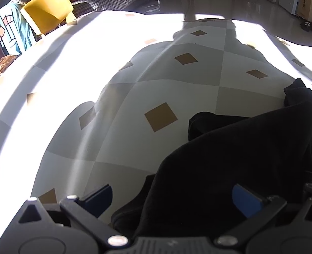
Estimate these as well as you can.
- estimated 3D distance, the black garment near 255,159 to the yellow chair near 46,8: 0.882 meters
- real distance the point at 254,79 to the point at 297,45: 0.508 meters
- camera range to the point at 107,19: 0.664 meters
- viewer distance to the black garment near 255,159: 0.170 meters
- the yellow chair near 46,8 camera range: 0.562 meters
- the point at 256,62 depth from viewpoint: 0.415 meters
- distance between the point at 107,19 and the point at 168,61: 0.456 meters
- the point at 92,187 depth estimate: 0.251 meters
